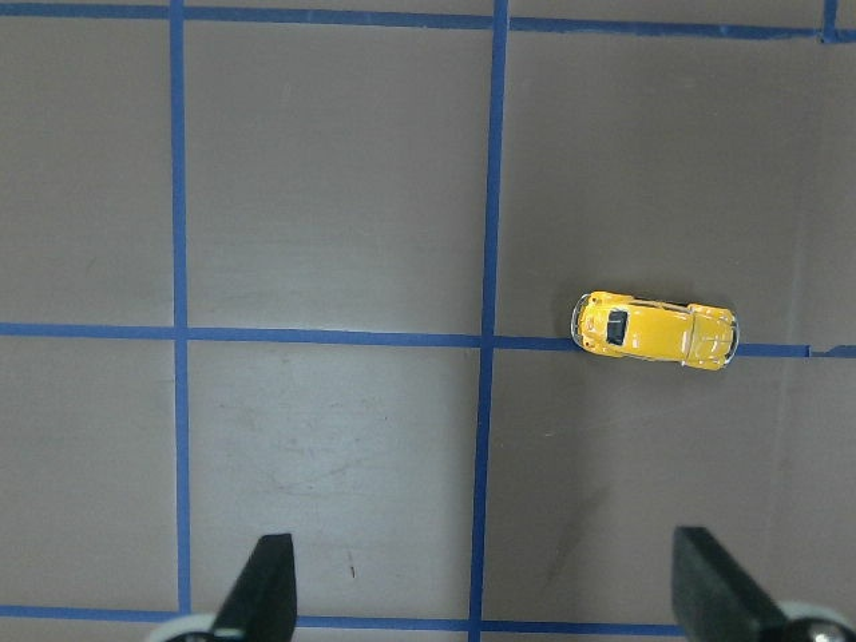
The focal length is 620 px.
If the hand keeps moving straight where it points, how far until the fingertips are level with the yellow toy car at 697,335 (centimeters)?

Still 29.0 centimeters.

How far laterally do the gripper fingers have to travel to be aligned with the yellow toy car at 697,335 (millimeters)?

About 176 millimeters to the right.

